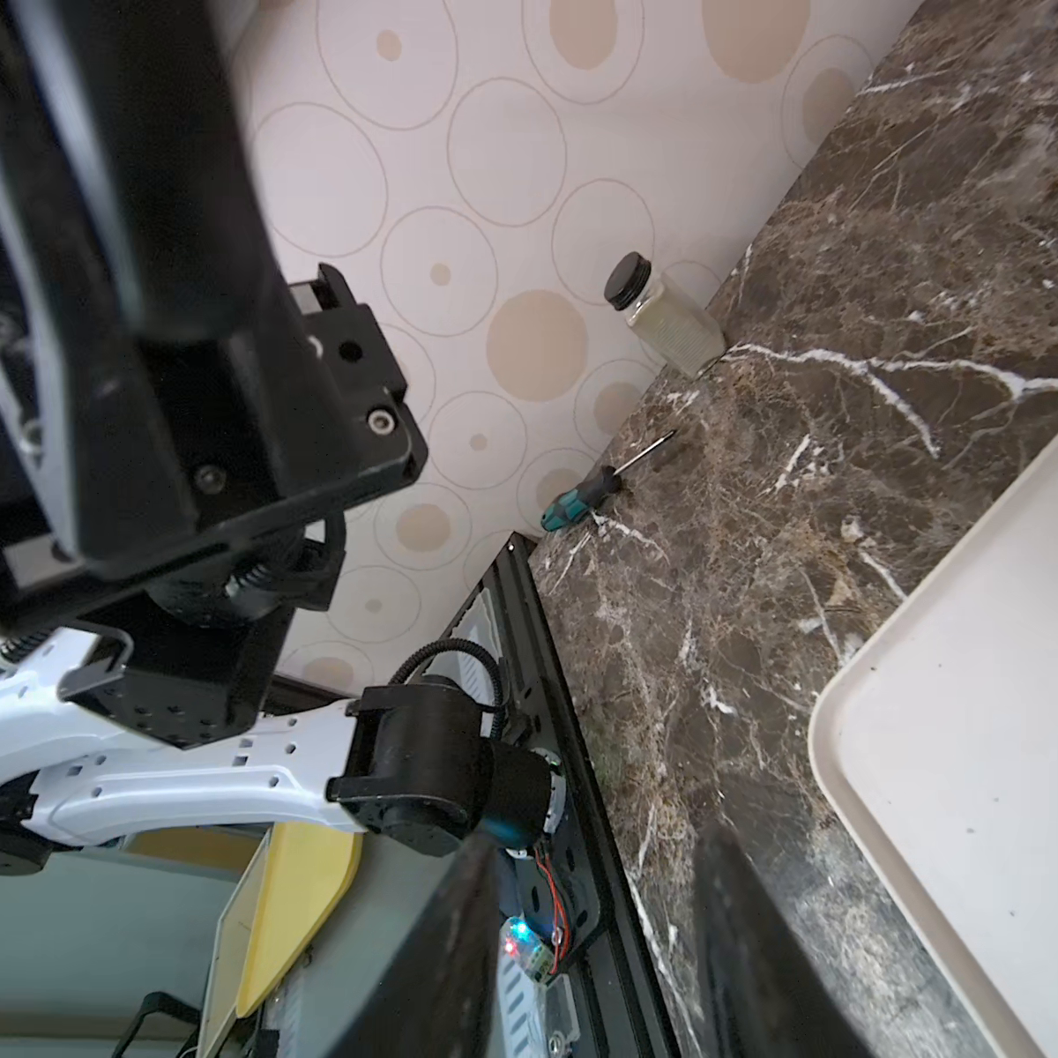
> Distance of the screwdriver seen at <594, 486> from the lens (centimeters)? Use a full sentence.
The estimated depth of the screwdriver seen at <594, 486> from the camera is 55 cm.
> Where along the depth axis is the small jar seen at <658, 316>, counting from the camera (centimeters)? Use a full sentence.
From the lens, the small jar seen at <658, 316> is about 48 cm away.
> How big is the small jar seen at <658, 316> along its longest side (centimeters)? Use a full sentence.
From one end to the other, the small jar seen at <658, 316> is roughly 11 cm.
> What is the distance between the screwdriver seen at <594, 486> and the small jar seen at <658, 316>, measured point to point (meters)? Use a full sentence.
The distance from the screwdriver seen at <594, 486> to the small jar seen at <658, 316> is 0.15 m.
